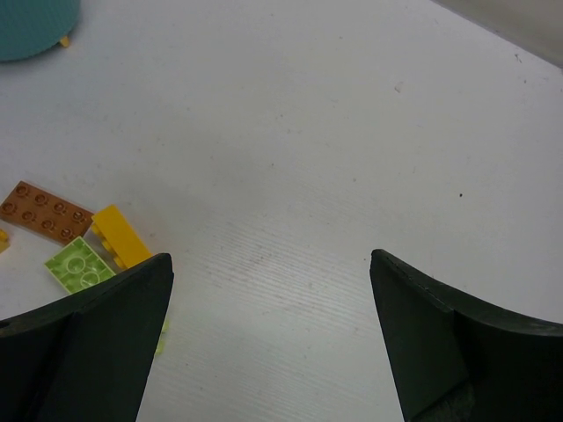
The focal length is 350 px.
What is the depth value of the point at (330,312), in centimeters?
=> 31.1 cm
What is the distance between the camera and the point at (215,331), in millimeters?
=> 284 mm
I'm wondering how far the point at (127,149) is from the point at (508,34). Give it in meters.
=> 0.550 m
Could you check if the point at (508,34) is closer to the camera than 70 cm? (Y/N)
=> Y
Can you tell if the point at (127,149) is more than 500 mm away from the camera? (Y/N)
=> N
